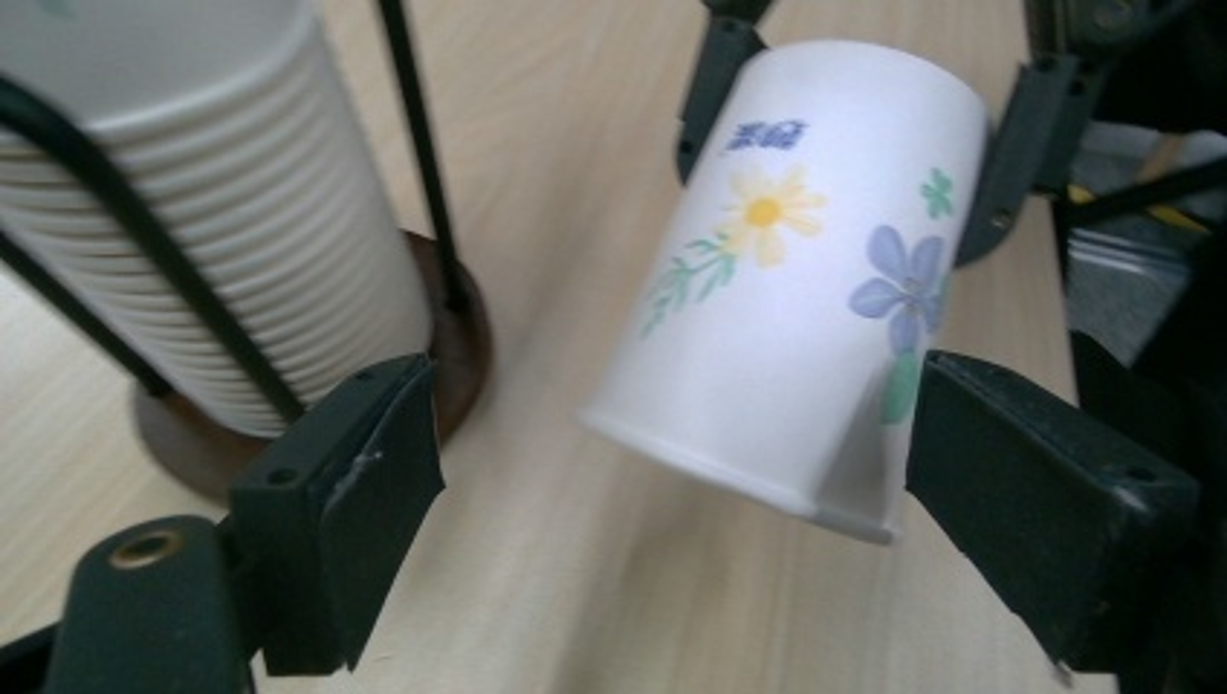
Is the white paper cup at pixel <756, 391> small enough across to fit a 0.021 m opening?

no

